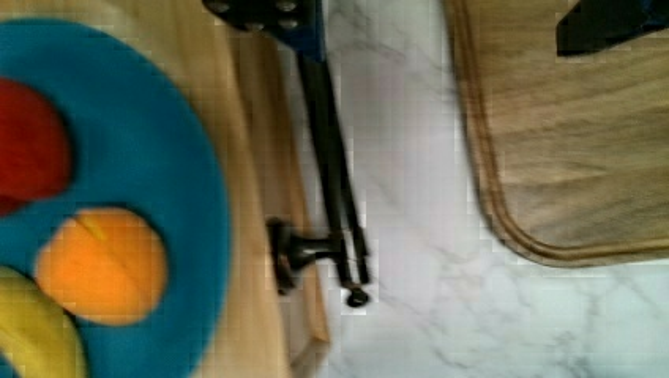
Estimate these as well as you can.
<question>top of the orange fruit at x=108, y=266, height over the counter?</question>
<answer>19.0 centimetres</answer>
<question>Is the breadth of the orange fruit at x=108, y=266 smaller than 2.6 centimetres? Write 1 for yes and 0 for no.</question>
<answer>0</answer>
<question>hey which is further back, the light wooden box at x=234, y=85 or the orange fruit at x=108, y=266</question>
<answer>the light wooden box</answer>
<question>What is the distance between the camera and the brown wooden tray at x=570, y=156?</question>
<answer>35.9 centimetres</answer>
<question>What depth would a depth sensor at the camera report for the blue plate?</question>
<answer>28.1 centimetres</answer>
